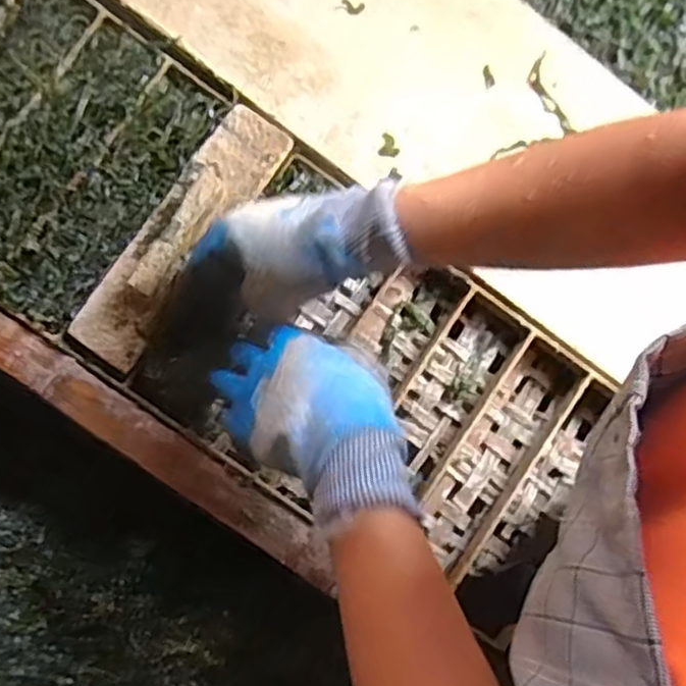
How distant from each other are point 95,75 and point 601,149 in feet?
1.235

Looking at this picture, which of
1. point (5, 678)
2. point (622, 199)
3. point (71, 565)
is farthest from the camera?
point (71, 565)

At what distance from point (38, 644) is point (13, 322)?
0.253 metres

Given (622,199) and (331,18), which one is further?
(331,18)

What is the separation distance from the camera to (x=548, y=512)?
57.2 cm

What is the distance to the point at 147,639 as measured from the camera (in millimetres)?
508

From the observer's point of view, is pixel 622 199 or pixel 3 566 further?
pixel 3 566

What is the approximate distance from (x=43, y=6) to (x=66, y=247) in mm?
184

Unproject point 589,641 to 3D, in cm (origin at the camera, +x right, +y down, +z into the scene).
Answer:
(8.7, 10.7, 23.7)

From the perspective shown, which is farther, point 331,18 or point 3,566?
point 331,18

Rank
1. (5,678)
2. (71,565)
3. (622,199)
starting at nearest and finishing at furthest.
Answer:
(622,199)
(5,678)
(71,565)

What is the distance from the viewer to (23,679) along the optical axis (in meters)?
0.495

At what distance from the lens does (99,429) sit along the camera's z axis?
0.495 meters

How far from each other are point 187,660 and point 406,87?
19.51 inches

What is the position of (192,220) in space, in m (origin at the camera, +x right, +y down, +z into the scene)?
(-0.110, -0.084, 0.503)

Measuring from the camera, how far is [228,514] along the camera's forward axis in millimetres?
502

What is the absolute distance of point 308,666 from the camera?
0.570 m

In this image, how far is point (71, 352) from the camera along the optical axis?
1.651 feet

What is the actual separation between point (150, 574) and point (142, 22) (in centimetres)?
43.0

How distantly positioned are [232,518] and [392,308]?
0.213 meters

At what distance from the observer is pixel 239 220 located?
44.3 cm

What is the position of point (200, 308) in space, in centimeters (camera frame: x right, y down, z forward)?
(-10.6, -2.3, 50.5)

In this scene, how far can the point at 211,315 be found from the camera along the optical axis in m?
0.505
